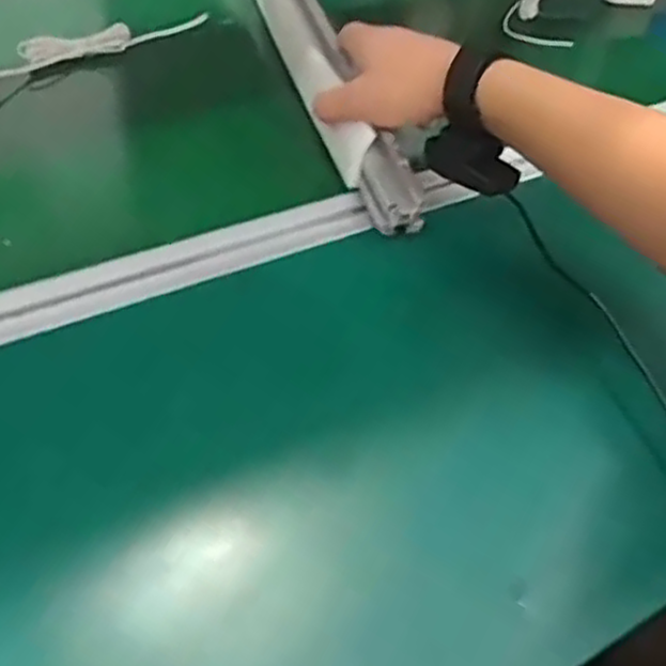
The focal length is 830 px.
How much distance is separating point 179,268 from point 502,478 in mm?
238

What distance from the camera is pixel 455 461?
0.51 metres

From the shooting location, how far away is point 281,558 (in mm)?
507

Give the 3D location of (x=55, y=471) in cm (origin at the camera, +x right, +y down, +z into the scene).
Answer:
(-15.6, 7.7, 49.9)

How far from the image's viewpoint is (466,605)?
49.6cm

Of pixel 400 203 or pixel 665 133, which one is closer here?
pixel 665 133

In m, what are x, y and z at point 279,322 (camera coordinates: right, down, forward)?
(-0.032, -0.008, 0.514)

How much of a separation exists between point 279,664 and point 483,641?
0.12m

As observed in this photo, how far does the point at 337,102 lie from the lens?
58.8cm

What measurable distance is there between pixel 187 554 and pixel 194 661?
0.183 ft

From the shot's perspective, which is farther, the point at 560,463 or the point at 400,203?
the point at 400,203

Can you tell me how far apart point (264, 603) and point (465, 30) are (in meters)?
1.53

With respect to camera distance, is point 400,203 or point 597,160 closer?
point 597,160

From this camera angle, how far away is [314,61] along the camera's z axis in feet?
2.08

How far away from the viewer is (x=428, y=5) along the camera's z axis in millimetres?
1721

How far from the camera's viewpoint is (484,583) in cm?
49.6

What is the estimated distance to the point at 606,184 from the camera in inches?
19.38

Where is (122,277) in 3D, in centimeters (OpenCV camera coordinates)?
(-12.9, -3.6, 52.6)

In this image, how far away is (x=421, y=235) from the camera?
567 millimetres

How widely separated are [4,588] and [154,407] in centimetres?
11.9

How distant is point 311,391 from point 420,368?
6.8cm
